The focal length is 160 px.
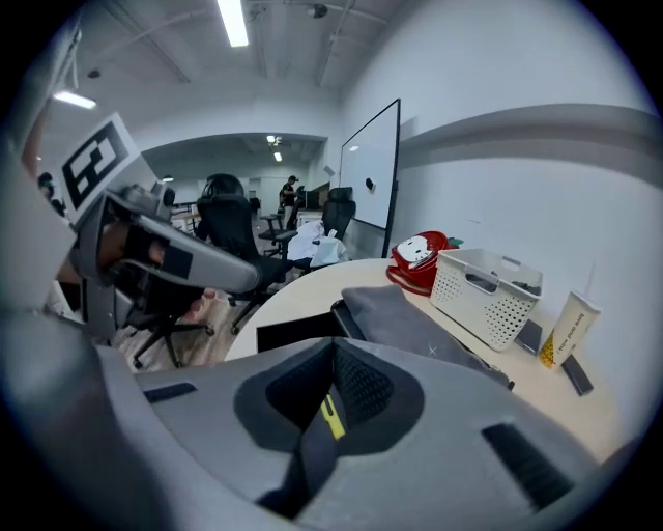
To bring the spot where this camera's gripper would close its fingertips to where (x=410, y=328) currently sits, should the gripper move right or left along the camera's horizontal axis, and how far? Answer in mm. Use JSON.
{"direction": "right", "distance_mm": 112}

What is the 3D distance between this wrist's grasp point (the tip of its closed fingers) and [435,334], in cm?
16.9

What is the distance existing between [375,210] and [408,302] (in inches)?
38.98

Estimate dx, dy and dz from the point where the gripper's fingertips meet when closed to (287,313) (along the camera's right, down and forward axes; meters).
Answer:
(-0.092, 0.061, 0.217)

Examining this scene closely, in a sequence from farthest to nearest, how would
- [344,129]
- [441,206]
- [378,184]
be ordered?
[344,129]
[378,184]
[441,206]

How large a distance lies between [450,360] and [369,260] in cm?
54.2

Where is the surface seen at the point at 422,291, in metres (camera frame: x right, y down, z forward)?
(0.263, 0.089, 0.419)

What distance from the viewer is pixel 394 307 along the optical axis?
0.228 meters

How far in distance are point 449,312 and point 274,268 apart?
1075mm

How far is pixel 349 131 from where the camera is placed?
1825 millimetres

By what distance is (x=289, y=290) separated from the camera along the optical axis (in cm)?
40.8

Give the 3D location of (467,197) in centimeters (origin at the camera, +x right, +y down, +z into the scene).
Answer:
(71.5, -34.0, 63.9)

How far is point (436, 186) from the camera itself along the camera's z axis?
830 millimetres

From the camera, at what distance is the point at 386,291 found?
26.5 centimetres

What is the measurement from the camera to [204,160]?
12.280ft

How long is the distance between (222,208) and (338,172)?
88.70 inches

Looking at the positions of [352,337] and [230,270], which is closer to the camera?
[230,270]

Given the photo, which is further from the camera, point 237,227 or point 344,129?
point 344,129

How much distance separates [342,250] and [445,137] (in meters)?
1.134

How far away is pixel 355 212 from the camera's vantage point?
4.805ft

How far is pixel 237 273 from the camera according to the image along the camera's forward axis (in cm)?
10.8

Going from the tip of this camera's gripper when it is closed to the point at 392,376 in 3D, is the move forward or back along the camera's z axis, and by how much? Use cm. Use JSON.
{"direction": "back", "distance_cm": 4.9}

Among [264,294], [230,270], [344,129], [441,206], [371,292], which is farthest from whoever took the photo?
[344,129]

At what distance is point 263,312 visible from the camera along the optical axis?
31.8cm

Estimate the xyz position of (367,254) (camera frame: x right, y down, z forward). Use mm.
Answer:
(411, -85, 1831)

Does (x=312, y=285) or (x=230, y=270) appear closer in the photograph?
(x=230, y=270)

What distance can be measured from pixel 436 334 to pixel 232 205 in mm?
975
